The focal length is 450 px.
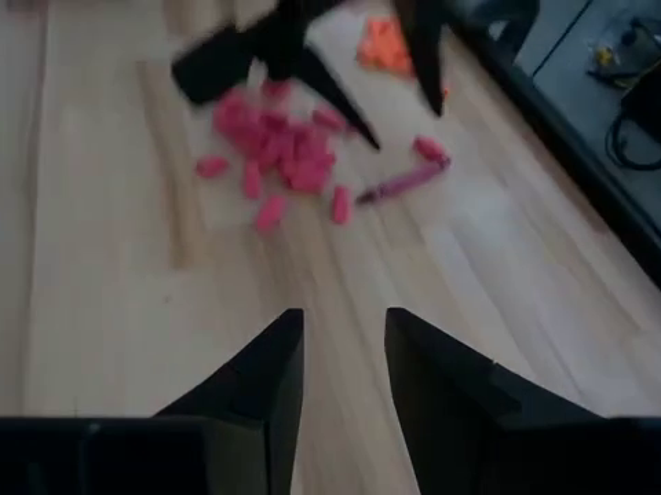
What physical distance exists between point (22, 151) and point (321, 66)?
0.20m

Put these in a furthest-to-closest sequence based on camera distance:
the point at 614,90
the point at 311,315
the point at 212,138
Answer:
the point at 614,90 > the point at 212,138 > the point at 311,315

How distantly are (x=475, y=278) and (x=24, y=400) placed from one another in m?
0.25

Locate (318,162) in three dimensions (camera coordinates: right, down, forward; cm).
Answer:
(-0.9, -5.8, 31.0)

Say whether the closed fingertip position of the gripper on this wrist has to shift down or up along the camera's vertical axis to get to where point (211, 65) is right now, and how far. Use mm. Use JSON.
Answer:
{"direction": "up", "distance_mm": 106}

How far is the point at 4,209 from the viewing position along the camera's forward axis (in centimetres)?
24.1

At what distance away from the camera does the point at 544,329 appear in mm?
278

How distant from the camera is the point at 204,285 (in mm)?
242

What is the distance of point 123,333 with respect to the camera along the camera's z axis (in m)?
0.22

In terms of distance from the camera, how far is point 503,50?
1.488ft

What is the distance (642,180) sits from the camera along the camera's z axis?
73.43 inches

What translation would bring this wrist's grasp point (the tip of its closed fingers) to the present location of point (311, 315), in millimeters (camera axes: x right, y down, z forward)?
(-15, 18, 137)

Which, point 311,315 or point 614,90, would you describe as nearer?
point 311,315

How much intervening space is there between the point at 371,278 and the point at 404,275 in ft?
0.07

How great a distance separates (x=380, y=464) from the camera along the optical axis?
0.21m

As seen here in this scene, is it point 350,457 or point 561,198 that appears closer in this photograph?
point 350,457

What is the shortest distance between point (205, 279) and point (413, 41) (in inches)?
6.63

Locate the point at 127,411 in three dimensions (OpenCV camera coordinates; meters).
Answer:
(-0.092, 0.074, 0.196)

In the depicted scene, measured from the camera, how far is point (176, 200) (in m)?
0.27

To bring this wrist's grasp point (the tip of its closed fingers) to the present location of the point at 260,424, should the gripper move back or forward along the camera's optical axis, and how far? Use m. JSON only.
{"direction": "back", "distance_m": 0.053}

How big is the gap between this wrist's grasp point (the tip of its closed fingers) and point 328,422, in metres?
0.12

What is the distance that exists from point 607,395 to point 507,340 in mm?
62

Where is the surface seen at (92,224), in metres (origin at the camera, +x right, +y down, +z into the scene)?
(-0.136, -0.013, 0.249)

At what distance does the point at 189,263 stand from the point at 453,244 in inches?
6.72

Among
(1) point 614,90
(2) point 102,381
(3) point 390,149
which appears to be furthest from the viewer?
(1) point 614,90

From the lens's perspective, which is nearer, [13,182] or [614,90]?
[13,182]

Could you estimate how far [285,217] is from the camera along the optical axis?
0.28m
